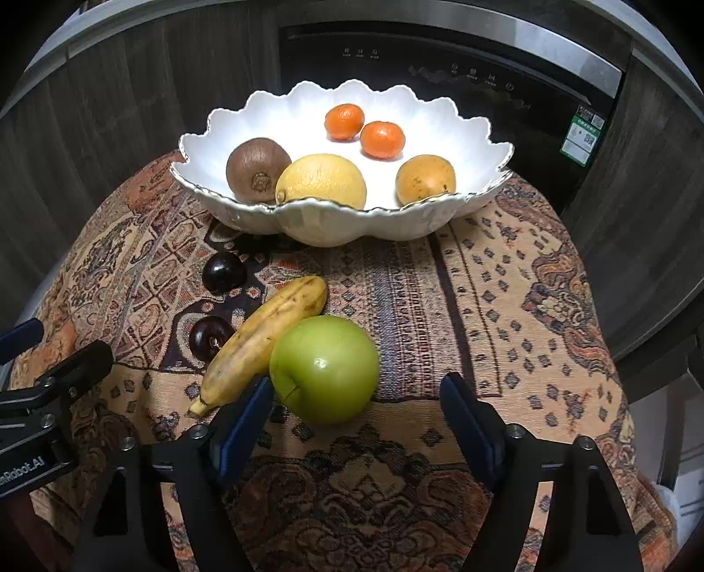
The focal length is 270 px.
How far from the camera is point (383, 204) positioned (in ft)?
0.686

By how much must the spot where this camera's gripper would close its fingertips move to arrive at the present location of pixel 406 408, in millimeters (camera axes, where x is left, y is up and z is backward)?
(-25, -17, -1)

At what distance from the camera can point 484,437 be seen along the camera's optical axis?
68mm

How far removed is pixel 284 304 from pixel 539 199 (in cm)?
29.8

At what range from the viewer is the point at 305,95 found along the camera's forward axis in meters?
0.260

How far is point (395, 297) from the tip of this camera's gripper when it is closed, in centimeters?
6.0

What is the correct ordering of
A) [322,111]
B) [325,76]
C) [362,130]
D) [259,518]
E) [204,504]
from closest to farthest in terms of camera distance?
[204,504], [259,518], [362,130], [322,111], [325,76]

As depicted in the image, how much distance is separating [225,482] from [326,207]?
0.109 m

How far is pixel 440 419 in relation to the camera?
0.126 meters

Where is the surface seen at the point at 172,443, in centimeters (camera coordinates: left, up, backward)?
(5.7, -4.4, -6.2)

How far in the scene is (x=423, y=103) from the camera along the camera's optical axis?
24.9 cm

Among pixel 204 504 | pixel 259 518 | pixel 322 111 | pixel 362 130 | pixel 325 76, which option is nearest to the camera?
pixel 204 504

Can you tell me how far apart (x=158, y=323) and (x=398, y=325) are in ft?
0.527

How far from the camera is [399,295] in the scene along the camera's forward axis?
168mm

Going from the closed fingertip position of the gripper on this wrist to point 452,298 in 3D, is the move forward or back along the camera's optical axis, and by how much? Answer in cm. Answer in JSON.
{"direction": "forward", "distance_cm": 3.9}

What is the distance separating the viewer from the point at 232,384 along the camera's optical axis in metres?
0.111

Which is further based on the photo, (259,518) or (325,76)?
(325,76)

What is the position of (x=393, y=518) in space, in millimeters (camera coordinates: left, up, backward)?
(-18, -102, -98)

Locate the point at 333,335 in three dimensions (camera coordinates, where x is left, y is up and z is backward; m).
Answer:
(0.009, -0.013, -0.109)

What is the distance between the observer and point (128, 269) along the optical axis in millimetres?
175

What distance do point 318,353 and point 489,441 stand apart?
6.9 cm

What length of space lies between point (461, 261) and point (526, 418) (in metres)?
0.118

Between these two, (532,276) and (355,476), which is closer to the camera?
(355,476)

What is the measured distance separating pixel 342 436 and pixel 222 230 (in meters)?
0.183

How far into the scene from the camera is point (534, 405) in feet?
0.414

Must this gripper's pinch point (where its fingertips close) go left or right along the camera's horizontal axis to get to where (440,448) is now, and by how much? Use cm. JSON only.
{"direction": "right", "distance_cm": 4.1}

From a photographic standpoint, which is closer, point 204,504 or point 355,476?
point 204,504
